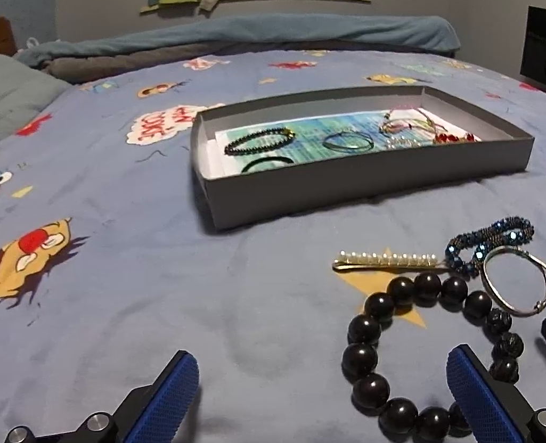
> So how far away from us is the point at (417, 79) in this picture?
62.0 centimeters
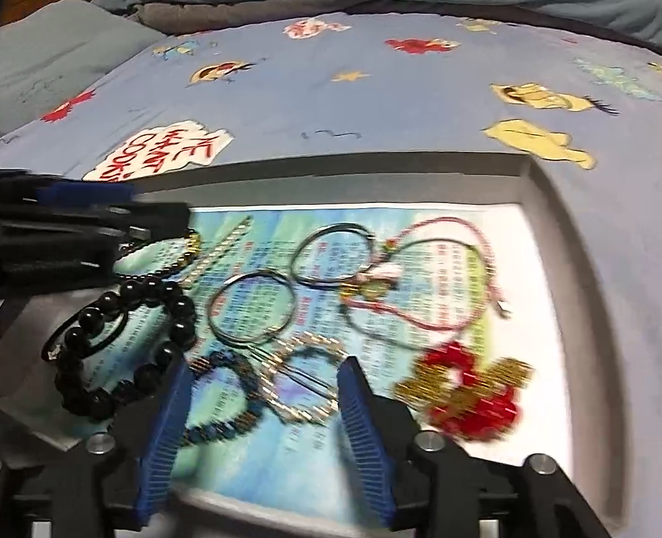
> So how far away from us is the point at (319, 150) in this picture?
30.6 centimeters
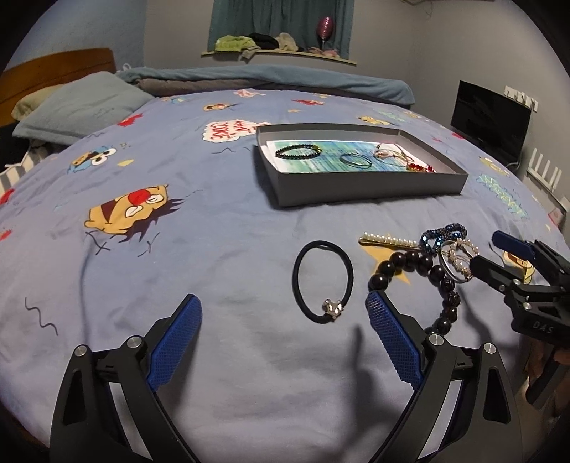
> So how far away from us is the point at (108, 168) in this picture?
26.5 centimeters
